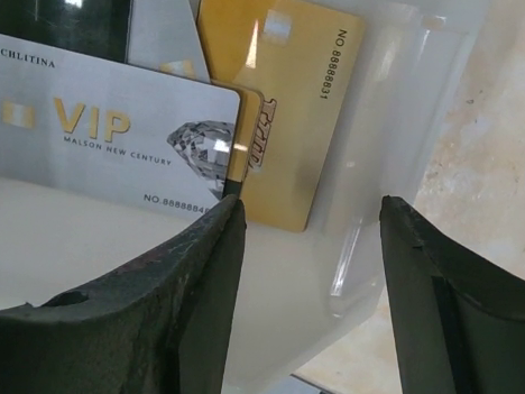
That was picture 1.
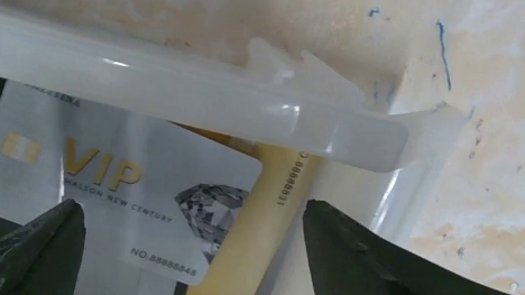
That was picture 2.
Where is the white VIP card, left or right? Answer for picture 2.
left
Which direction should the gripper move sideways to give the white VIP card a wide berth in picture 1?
right
